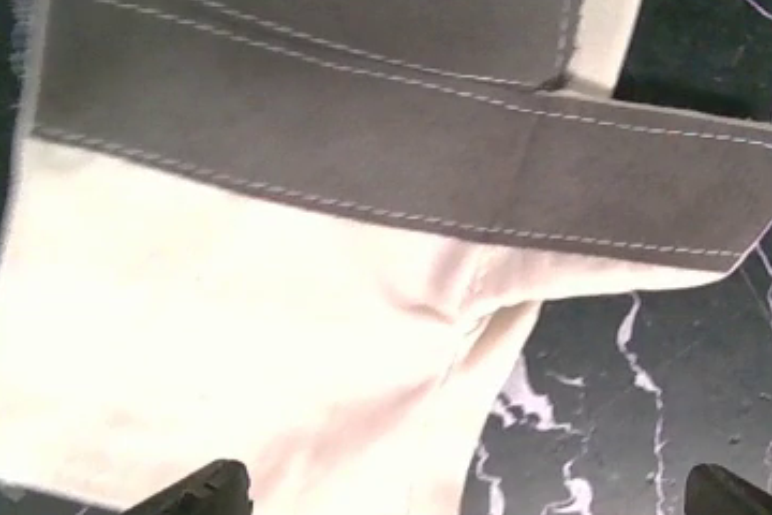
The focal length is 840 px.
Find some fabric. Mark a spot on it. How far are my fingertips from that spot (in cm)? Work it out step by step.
Where the fingertips would meet: at (466, 480), depth ≈ 14.9 cm
Fabric: at (294, 222), depth ≈ 21.2 cm
Ahead = object depth - fingertip depth = 21.2 - 14.9 = 6.3 cm
Right of the fingertips ≈ -4.3 cm
Down from the fingertips ≈ -5.7 cm
Total distance = sqrt(ahead^2 + right^2 + down^2) = sqrt(6.3^2 + (-4.3)^2 + (-5.7)^2) = 9.5 cm
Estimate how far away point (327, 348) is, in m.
0.222
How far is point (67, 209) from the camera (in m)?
0.202
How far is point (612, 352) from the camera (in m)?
0.239
